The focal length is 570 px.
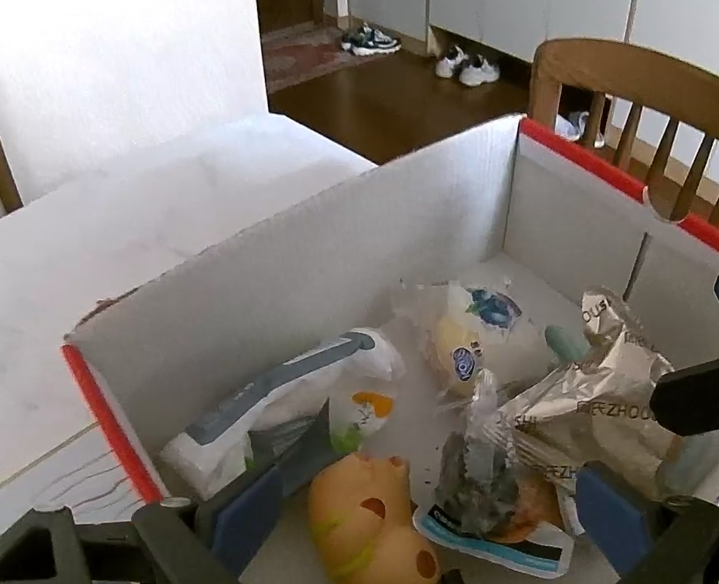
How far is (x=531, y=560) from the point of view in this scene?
0.687 feet

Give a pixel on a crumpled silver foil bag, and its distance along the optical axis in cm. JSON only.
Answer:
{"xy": [598, 405], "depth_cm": 22.5}

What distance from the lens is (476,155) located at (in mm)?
317

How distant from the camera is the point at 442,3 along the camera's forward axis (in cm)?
237.9

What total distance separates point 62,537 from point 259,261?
0.616ft

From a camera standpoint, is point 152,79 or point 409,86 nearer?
point 152,79

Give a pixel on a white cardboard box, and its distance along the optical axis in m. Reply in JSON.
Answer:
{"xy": [321, 251], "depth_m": 0.281}

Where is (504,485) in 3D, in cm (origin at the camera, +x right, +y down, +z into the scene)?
(5.9, 8.0, 22.0)

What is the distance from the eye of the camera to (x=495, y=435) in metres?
0.24

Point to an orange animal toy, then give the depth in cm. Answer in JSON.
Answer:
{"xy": [375, 528], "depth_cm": 21.1}

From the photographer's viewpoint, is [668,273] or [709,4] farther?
[709,4]

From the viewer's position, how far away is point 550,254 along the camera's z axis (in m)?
0.35

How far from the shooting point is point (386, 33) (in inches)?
112.54

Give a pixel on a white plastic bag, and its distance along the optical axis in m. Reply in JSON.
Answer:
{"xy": [282, 405], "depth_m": 0.239}

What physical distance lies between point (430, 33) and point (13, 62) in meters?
2.12

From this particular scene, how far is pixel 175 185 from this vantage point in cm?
49.5

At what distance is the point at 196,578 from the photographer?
0.236 feet

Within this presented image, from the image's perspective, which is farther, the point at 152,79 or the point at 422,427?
the point at 152,79

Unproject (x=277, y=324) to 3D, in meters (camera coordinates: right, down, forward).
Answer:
(-0.041, 0.016, 0.283)

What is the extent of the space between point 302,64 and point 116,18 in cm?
180.2

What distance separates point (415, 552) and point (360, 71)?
2.64 m
